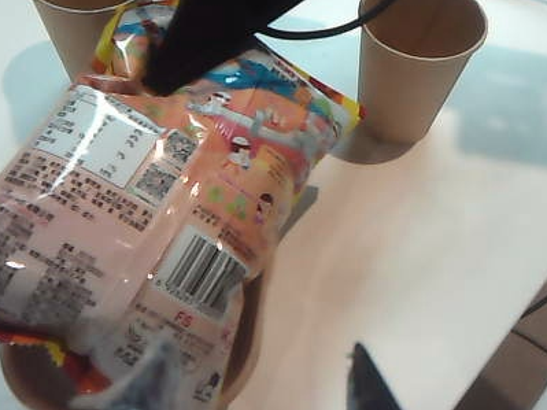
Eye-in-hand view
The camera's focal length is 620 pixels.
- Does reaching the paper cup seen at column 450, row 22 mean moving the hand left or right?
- Right
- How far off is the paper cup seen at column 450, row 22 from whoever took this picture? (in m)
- 0.394 m
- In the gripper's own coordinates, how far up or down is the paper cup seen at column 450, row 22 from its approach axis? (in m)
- 0.059 m down
